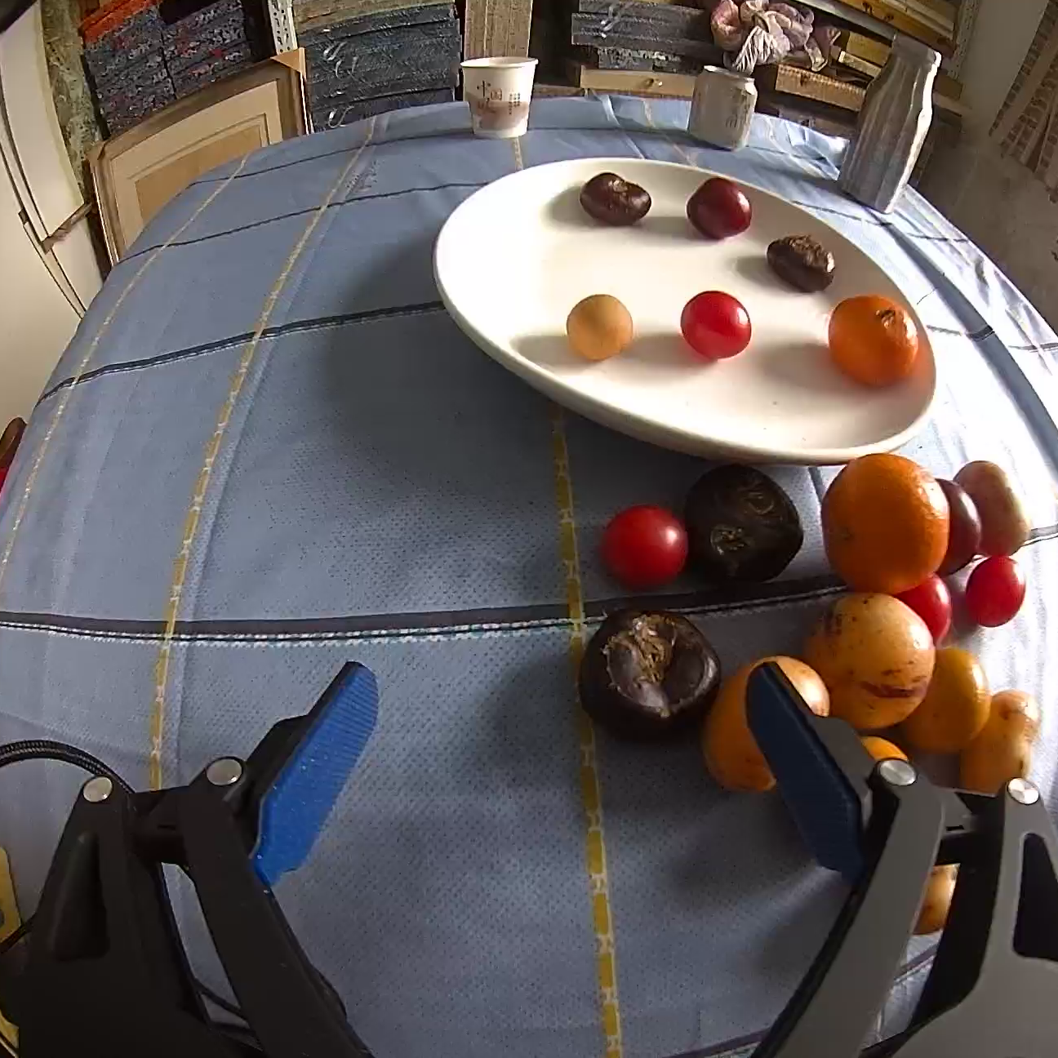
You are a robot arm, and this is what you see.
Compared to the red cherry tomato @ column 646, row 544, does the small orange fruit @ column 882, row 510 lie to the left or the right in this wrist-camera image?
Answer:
Right
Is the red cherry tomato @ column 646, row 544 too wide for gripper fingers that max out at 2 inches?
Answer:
No
